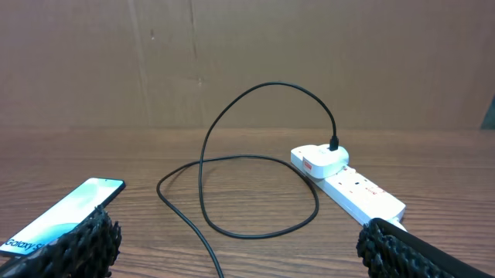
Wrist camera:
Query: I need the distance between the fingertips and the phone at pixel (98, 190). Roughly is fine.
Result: 397 mm
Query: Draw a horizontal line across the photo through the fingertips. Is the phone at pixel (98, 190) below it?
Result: no
